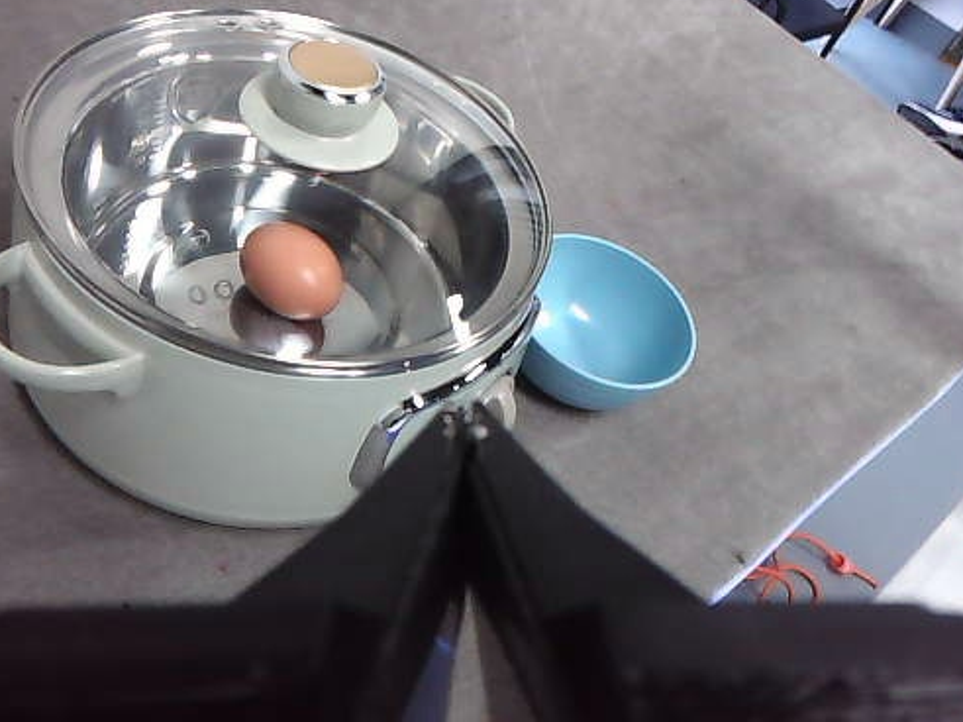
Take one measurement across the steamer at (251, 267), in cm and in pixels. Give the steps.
Physical size ≈ 21.6 cm
Edge pixels: (17, 198), (525, 348)
Size in the image = √((525 - 17)² + (348 - 198)²) = 530 px
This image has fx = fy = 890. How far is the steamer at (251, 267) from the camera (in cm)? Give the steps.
Depth = focal length · physical size / size in the image = 890 · 21.6 / 530 = 36.3 cm
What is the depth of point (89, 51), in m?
0.414
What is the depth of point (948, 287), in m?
0.750
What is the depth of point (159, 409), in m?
0.346
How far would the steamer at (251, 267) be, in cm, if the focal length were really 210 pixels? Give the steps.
Depth = focal length · physical size / size in the image = 210 · 21.6 / 530 = 8.6 cm
